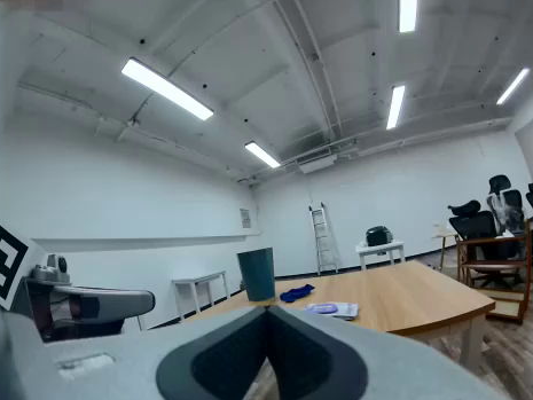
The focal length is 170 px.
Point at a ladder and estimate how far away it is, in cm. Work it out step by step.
Location: (324, 242)
Edge pixels: (319, 208), (327, 266)
Apparent size = √((327 − 319)² + (266 − 208)²) = 59 px
Actual size ≈ 150.6 cm
Distance = focal length × actual size ÷ apparent size = 170 × 150.6 ÷ 59 = 433.9 cm
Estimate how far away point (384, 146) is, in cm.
349.4
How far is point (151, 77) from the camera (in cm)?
126.8
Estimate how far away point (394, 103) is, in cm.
209.4
